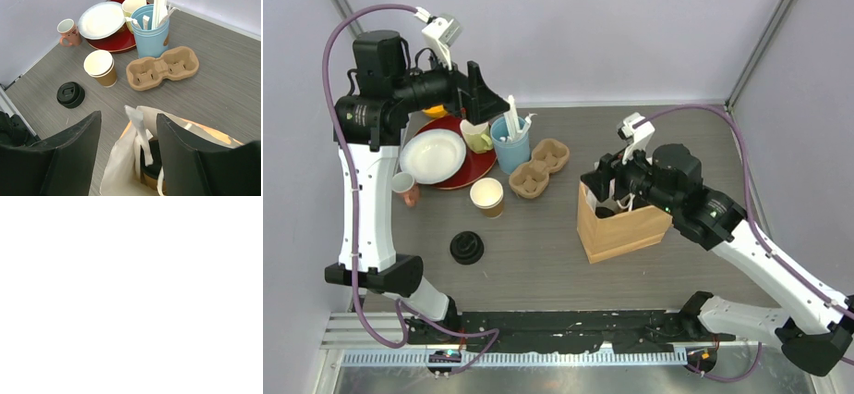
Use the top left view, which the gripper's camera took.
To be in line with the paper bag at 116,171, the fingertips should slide 1.6 cm to the left.
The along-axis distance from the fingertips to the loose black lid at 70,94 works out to 25.7 cm.
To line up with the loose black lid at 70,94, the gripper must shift left.
